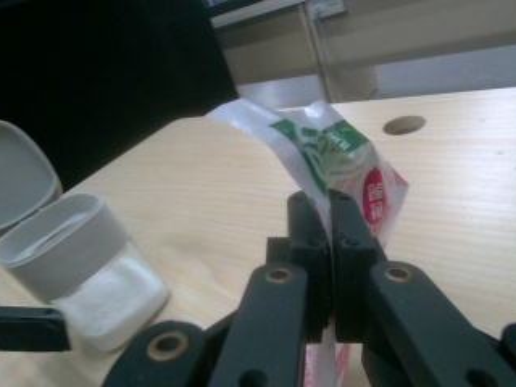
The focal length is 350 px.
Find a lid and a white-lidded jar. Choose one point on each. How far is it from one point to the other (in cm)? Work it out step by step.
Lid: at (2, 181), depth ≈ 26.7 cm
White-lidded jar: at (68, 253), depth ≈ 22.9 cm
Gap in the image plane ≈ 8.9 cm
Depth gap = 26.7 - 22.9 = 3.8 cm
Straight-line distance = √(gap in the image plane² + depth gap²) = √(8.9² + 3.8²) = 9.7 cm
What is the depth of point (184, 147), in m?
0.610
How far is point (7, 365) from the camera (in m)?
0.300
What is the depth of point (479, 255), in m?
0.237
